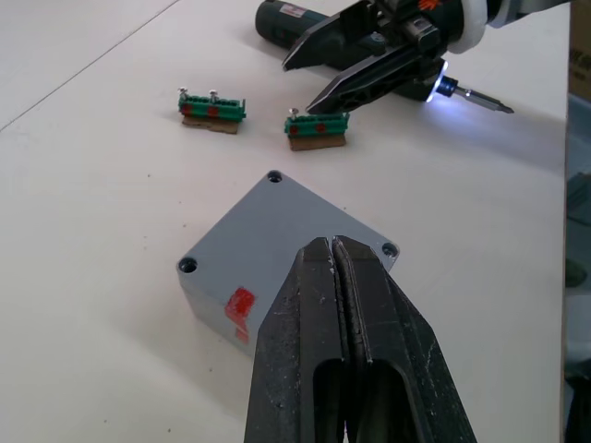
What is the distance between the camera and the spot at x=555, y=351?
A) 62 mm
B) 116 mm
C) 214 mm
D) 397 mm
C
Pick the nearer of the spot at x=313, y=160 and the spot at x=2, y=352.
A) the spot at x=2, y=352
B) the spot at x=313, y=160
A
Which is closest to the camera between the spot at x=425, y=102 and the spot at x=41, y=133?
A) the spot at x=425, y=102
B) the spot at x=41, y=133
B
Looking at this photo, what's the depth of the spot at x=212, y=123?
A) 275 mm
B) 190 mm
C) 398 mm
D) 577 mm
A
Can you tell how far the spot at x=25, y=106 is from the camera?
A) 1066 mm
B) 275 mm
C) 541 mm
B
